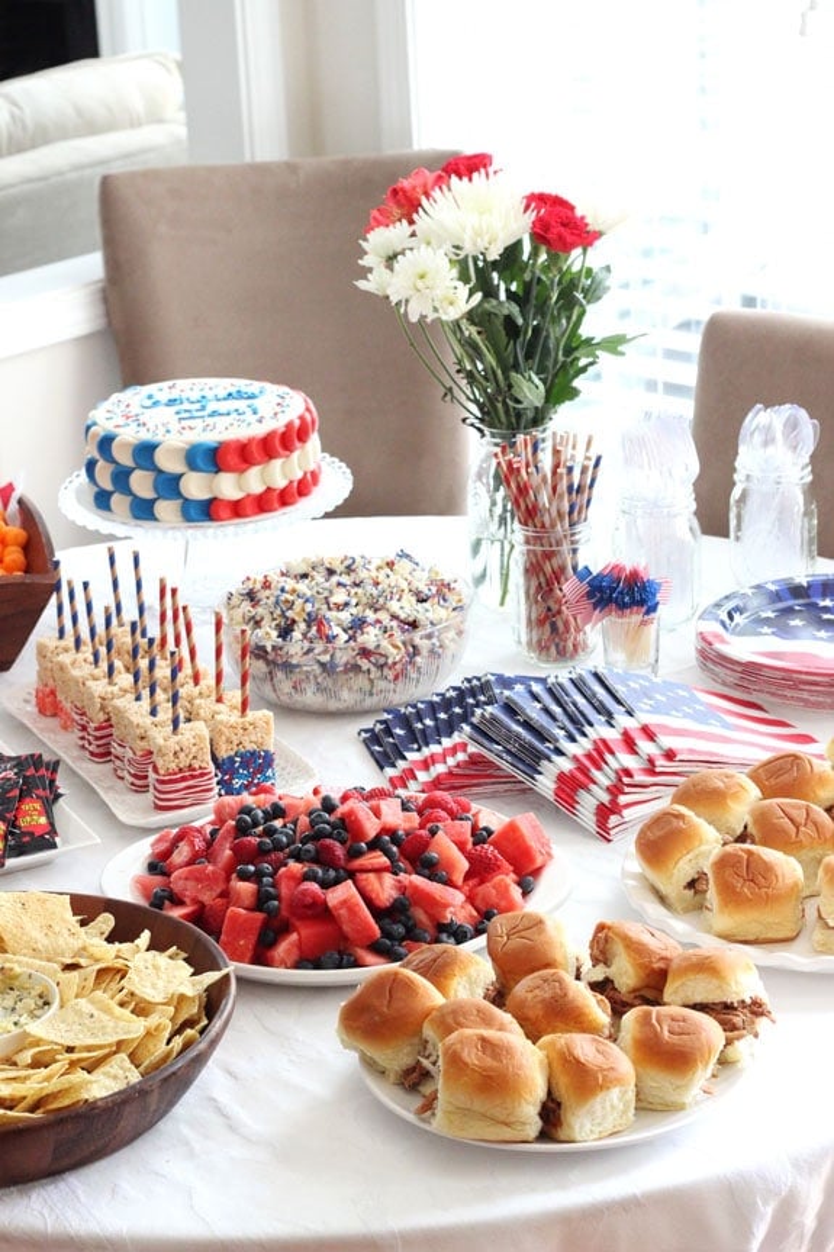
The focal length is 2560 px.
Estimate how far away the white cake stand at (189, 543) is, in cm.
242.4
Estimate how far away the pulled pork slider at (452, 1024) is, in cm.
154.1
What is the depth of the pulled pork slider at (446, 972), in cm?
159.8
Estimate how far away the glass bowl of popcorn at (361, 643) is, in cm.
209.1
